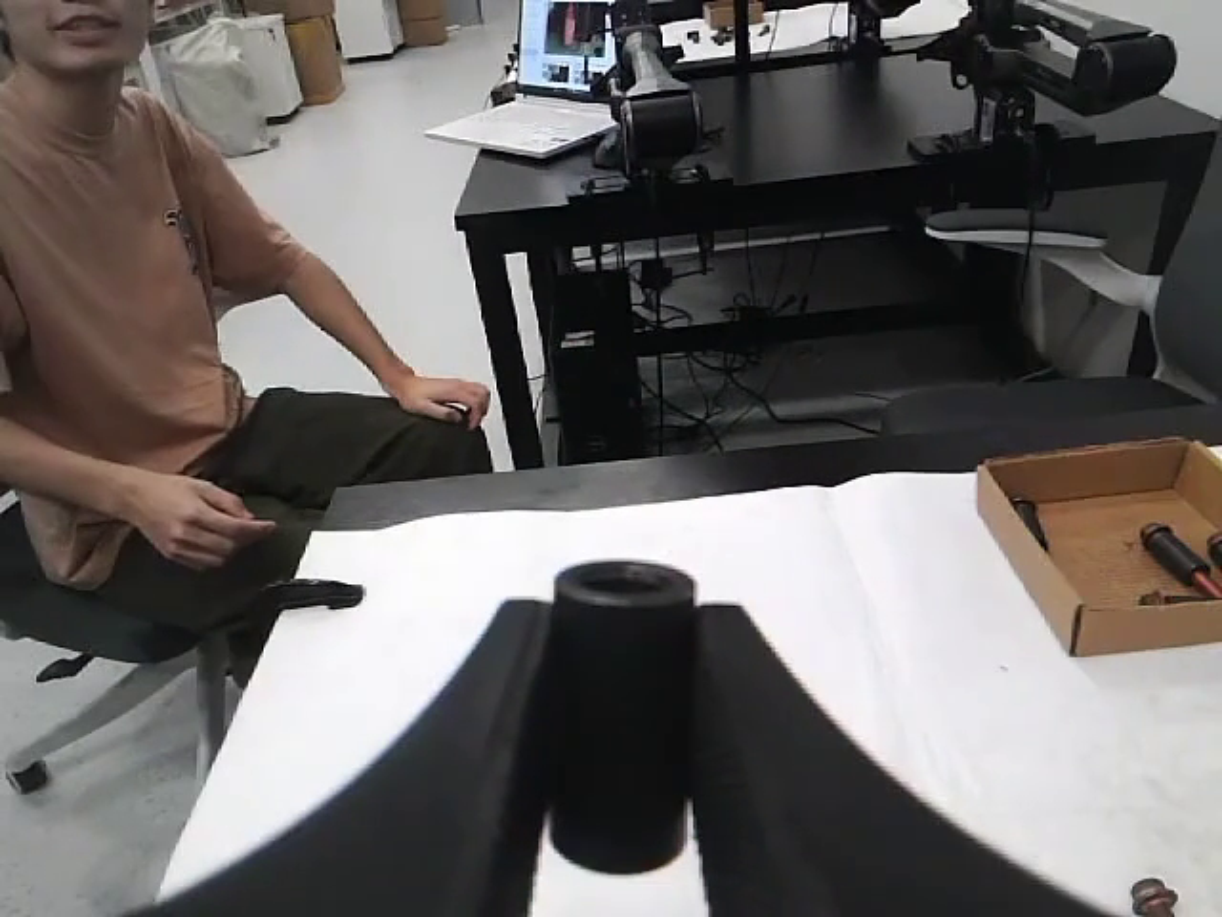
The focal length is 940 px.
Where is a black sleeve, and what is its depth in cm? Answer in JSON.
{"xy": [621, 736], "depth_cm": 10.7}
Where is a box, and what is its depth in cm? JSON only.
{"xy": [1070, 612], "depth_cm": 56.0}
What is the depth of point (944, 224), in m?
1.391
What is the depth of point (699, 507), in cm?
73.7
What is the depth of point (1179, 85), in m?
1.525
